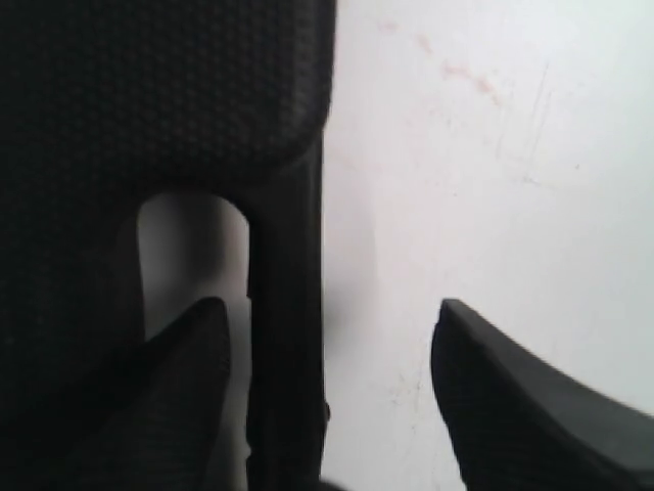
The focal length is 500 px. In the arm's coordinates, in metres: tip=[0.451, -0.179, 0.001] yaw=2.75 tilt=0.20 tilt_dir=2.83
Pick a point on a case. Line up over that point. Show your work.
Case: at (165, 102)
Where the gripper would land: (310, 296)
Gap right in the picture ≈ -0.031 m
Gap up in the picture ≈ 0.062 m
Picture right, in the arm's axes = (cos(yaw), sin(yaw)) = (cos(2.75), sin(2.75)) = (-0.924, 0.382)
Picture up, in the arm's axes = (-sin(yaw), cos(yaw)) = (-0.382, -0.924)
Move = gap right × picture right + gap up × picture up = -0.031 × (-0.924, 0.382) + 0.062 × (-0.382, -0.924) = (0.005, -0.069) m
New position = tip + move = (0.451, -0.179) + (0.005, -0.069) = (0.456, -0.248) m
Length of the move = √(0.005² + (-0.069)²) = 0.069 m
Lined up before moving (within 0.02 m)? 0.069 ≥ 0.02, so no
